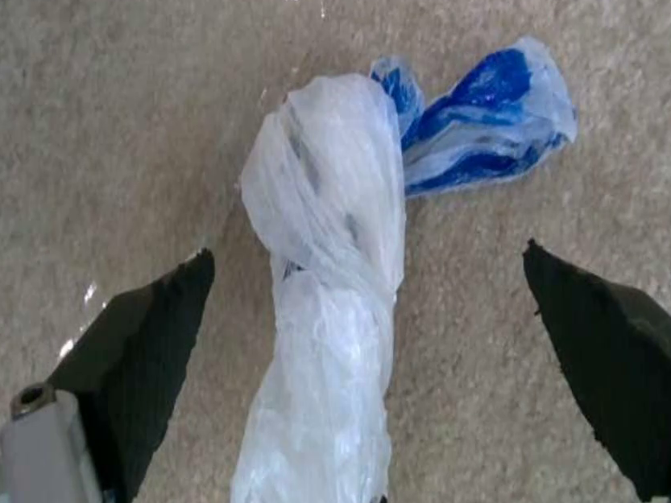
Question: Find the distance between point 661,168 and the camera. Reply in plain English.
Answer: That's 16.9cm.

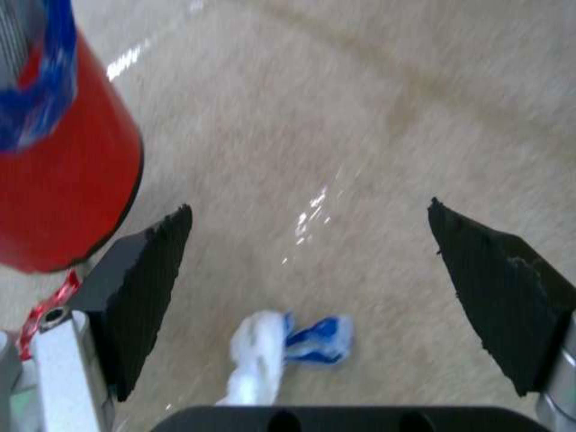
Question: Find the distance between point 36,226 and the camera. Reply in plain English.
Answer: That's 24.7cm.

